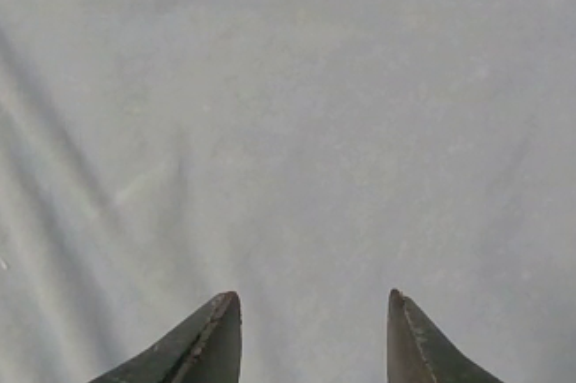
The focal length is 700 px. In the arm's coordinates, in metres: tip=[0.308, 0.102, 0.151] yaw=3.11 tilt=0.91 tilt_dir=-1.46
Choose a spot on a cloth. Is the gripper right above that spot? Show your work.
Cloth: pixel (536, 69)
Going straight down, the gripper lands at: (385, 277)
Offset right in the picture ≈ 0.060 m
Offset up in the picture ≈ 0.084 m
Picture right, in the arm's axes = (cos(yaw), sin(yaw)) = (cos(3.11), sin(3.11)) = (-1.000, 0.032)
Picture up, in the arm's axes = (-sin(yaw), cos(yaw)) = (-0.032, -1.000)
Move = offset right · picture right + offset up · picture up = 0.060 · (-1.000, 0.032) + 0.084 · (-0.032, -1.000) = (-0.063, -0.082) m
New position = tip + move = (0.308, 0.102) + (-0.063, -0.082) = (0.245, 0.020) m
Length of the move = √((-0.063)² + (-0.082)²) = 0.103 m
Lined up (within 0.02 m)? 0.103 ≥ 0.02, so no
